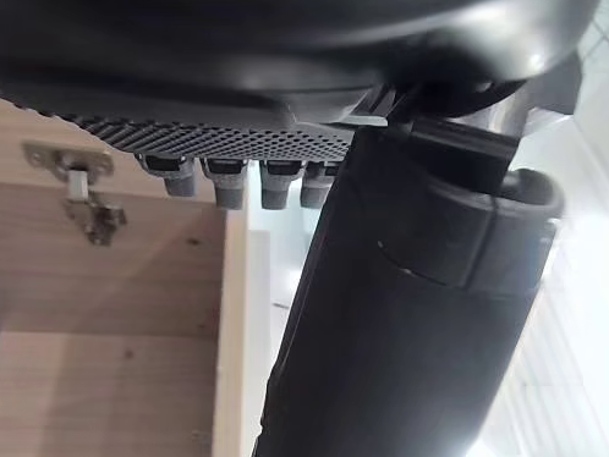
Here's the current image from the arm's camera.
Q: What's the distance from my viewpoint to the surface at [308, 441]? No need to be exact.
A: ~6 cm
Q: Tell me the distance between the camera and the surface at [457, 275]. No need to be exact.
A: ~4 cm
Q: how much deeper in the frame is the surface at [171, 172] than the surface at [14, 14]
No need to be exact.
A: ~10 cm
Q: The surface at [553, 50] — depth? No need to be exact.
A: ~5 cm
Q: Tell me the distance between the camera and the surface at [51, 133]. No need to be exact.
A: ~25 cm
Q: How far away from the viewer does the surface at [400, 147] sit? No need to be exact.
A: ~5 cm
Q: I need the actual distance from the surface at [51, 133] to the surface at [14, 14], not the on-screen one. No need to be exact.
A: ~26 cm
